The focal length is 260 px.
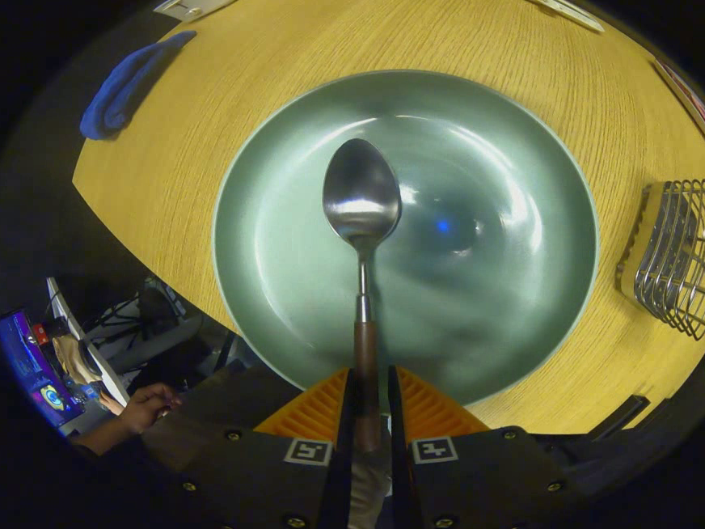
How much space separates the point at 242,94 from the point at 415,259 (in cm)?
19.4

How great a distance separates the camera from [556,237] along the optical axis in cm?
11.1

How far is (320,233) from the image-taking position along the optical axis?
0.150 metres

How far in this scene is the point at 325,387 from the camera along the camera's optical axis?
0.118 meters

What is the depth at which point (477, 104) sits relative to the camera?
10.1 centimetres

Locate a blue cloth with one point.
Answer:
(127, 87)

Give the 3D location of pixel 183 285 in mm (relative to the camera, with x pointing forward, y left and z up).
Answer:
(201, 150, -20)

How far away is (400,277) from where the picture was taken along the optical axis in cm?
14.6

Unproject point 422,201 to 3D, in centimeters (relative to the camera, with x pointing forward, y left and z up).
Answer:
(13.4, -3.7, 3.9)

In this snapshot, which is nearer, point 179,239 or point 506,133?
point 506,133

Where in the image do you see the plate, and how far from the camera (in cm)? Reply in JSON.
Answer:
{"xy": [305, 289], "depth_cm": 15.8}

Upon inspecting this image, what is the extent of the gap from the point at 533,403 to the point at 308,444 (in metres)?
0.185

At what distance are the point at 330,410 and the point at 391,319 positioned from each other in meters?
0.072

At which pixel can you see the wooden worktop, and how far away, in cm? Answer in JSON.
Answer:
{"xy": [175, 168], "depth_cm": 18.0}

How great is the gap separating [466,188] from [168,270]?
24.9 centimetres

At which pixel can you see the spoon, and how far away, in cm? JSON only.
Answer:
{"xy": [362, 196], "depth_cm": 13.1}

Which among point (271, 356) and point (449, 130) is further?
point (271, 356)

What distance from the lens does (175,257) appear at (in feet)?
0.649

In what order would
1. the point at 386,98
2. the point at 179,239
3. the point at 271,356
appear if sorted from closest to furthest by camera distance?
the point at 386,98, the point at 271,356, the point at 179,239

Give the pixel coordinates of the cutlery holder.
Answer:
(690, 256)

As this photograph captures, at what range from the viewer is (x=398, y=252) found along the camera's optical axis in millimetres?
144

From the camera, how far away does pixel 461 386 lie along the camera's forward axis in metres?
0.134
